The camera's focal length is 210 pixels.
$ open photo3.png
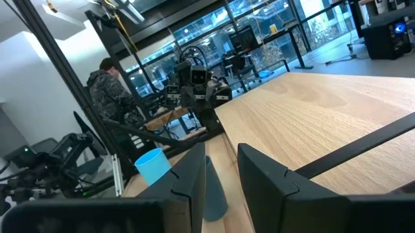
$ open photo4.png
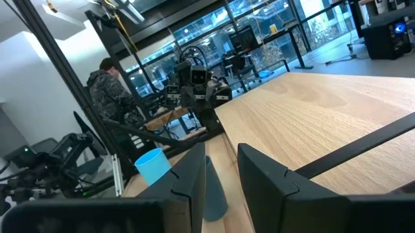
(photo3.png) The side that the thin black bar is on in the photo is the right.
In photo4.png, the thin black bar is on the right.
